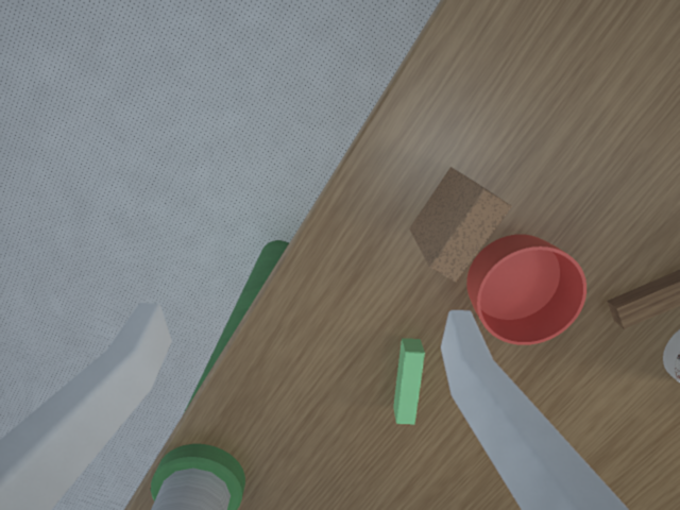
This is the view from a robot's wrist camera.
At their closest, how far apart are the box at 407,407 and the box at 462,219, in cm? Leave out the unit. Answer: 9.3
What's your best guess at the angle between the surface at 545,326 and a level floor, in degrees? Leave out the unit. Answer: 88
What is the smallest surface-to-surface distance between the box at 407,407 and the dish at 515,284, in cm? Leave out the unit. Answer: 5.4
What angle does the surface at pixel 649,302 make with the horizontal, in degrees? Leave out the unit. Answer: 1
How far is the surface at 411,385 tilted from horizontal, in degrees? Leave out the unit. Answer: 0
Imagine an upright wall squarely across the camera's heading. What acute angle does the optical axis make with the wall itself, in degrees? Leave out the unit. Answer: 20
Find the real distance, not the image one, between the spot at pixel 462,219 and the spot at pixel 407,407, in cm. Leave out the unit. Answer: 20.1
